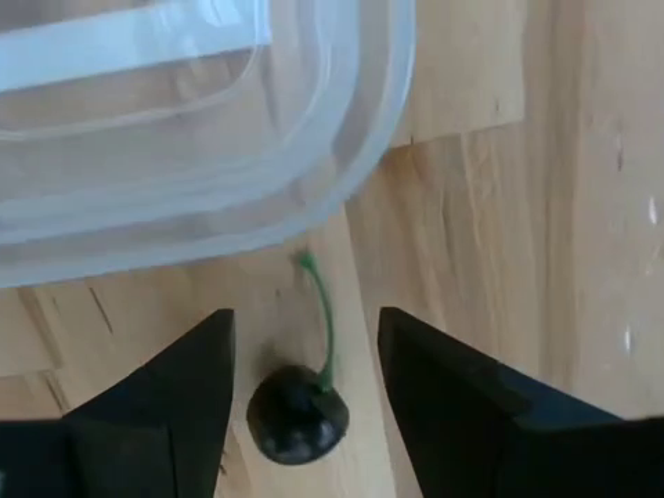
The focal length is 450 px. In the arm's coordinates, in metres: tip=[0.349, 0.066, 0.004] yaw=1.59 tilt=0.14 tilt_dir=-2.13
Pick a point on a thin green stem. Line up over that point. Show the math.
Thin green stem: pixel (306, 257)
Where the gripper would land: (314, 305)
Offset right in the image: about -0.003 m
Offset up in the image: about 0.013 m
Image right, in the arm's axes = (cos(yaw), sin(yaw)) = (cos(1.59), sin(1.59)) = (-0.019, 1.000)
Image up, in the arm's axes = (-sin(yaw), cos(yaw)) = (-1.000, -0.019)
Move = offset right * image right + offset up * image up = -0.003 * (-0.019, 1.000) + 0.013 * (-1.000, -0.019) = (-0.013, -0.003) m
Target = tip + move = (0.349, 0.066) + (-0.013, -0.003) = (0.336, 0.063) m
Distance to move = sqrt((-0.013)^2 + (-0.003)^2) = 0.013 m
Lined up before moving (within 0.02 m)? 0.013 < 0.02, so yes
